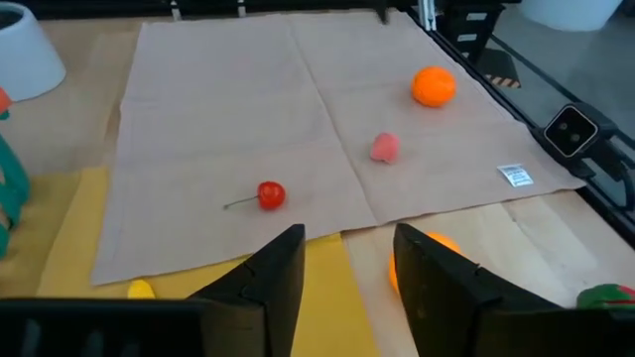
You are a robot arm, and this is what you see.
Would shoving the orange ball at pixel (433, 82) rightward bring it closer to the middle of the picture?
no
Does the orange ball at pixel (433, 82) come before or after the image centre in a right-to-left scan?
before
